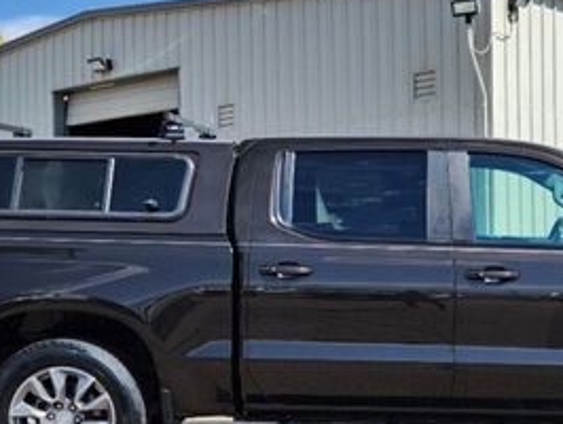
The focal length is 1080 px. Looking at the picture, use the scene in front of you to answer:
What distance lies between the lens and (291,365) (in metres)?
5.56

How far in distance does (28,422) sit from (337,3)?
1222 cm

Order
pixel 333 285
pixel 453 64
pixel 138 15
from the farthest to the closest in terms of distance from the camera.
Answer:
pixel 138 15 > pixel 453 64 > pixel 333 285

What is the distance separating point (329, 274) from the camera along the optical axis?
554cm

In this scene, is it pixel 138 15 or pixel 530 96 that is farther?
pixel 138 15

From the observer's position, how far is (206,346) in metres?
5.62

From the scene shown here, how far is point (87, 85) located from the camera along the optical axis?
2158 cm

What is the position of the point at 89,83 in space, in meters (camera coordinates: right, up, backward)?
(-3.69, 2.47, -21.43)

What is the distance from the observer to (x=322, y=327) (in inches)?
218

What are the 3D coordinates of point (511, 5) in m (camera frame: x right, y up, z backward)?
(3.29, 2.96, -15.40)

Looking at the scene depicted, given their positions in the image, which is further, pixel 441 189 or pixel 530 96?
pixel 530 96

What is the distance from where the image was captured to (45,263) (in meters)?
5.76

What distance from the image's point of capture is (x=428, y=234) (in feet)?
18.2

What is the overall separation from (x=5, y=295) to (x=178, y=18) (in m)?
14.2

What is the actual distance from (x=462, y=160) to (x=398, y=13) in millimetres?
10832

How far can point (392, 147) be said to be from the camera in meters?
5.75

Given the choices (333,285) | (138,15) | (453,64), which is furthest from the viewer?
(138,15)

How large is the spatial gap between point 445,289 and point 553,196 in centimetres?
80

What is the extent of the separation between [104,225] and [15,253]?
1.59ft

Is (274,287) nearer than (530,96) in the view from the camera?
Yes

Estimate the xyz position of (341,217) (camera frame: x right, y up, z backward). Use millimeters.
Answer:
(320, -28, -5684)

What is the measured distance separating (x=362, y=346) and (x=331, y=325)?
197mm

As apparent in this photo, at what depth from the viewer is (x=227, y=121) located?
60.5 ft
